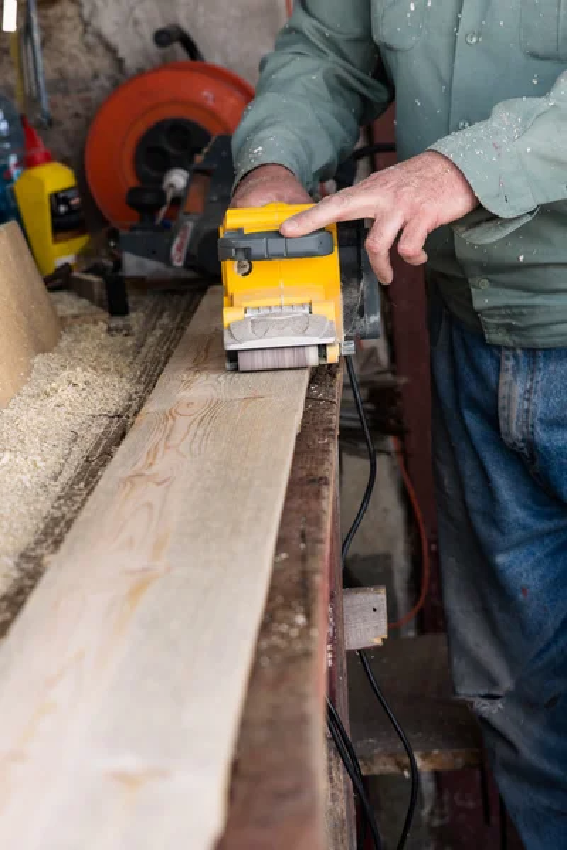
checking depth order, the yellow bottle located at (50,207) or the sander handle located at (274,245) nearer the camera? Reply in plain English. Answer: The nearer one is the sander handle.
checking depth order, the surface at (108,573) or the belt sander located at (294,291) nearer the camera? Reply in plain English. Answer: The nearer one is the surface at (108,573).
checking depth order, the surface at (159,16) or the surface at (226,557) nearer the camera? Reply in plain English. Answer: The nearer one is the surface at (226,557).
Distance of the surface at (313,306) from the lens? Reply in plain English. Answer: It's 1.40 m away.
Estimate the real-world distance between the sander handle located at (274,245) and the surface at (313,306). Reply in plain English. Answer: Around 0.08 m.
